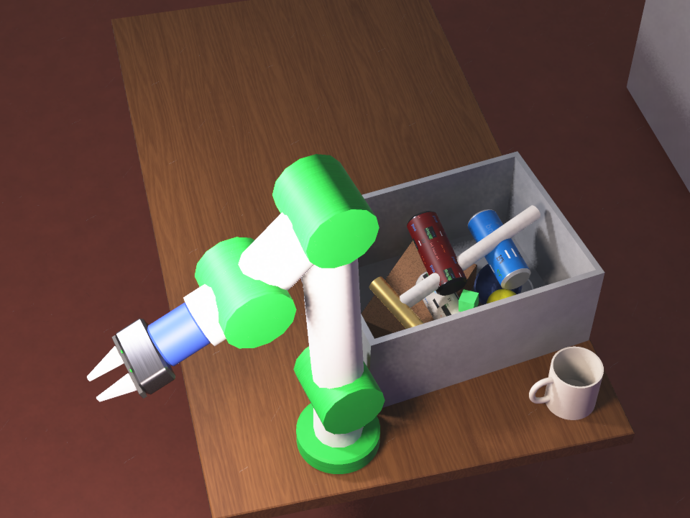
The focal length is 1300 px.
The cube located at (468, 300) has a depth from the camera of 2.1m.
The estimated depth of the hammer located at (433, 279) from the camera is 2.1m.
The vector from the cube located at (468, 300) to the mug located at (574, 374) has a length of 0.2m.
In this image, the depth of point (123, 295) is roughly 3.2m.
Seen from the camera, point (447, 224) lies at a depth of 2.3m.
